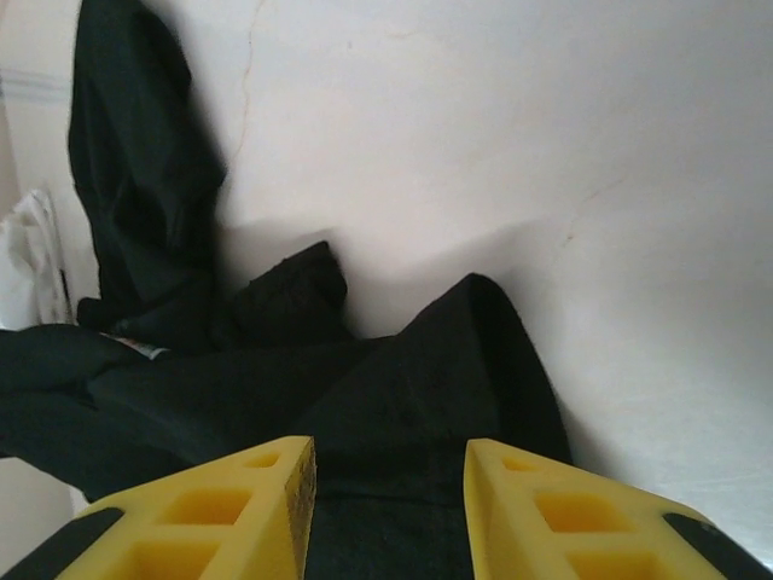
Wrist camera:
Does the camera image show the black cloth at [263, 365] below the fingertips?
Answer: No.
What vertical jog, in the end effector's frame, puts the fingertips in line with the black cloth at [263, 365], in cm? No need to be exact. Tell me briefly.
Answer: Move the gripper 4 cm down.
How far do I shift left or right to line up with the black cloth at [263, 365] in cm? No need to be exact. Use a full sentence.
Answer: Measured sideways from the fingers, the position of the black cloth at [263, 365] is 5 cm to the left.
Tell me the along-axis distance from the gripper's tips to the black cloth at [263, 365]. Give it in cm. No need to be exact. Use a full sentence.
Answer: For the fingertips to be even with the black cloth at [263, 365], the arm must advance 8 cm.
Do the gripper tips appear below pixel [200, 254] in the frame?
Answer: Yes.
